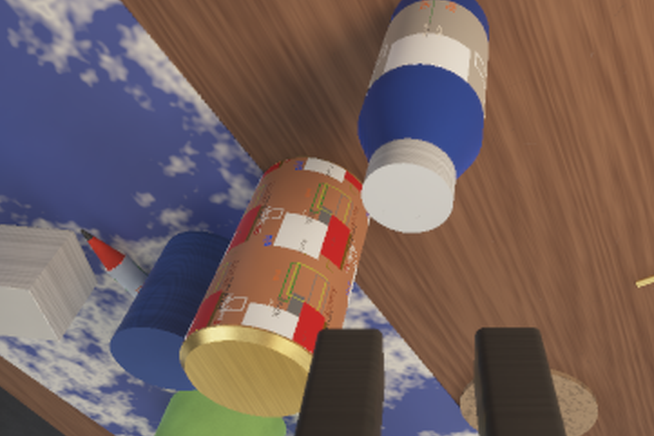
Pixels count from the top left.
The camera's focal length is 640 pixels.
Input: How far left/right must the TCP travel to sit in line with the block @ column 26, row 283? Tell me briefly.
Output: 23.7cm to the left.
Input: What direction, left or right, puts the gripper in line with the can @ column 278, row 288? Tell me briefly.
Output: I'd say left.
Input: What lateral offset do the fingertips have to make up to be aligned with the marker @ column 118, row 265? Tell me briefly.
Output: Roughly 19.8cm to the left for the marker @ column 118, row 265.
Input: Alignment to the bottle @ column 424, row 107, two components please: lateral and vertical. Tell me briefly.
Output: Move the gripper 0.1cm to the left and 1.9cm up.
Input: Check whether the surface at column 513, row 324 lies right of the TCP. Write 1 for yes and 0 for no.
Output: 1
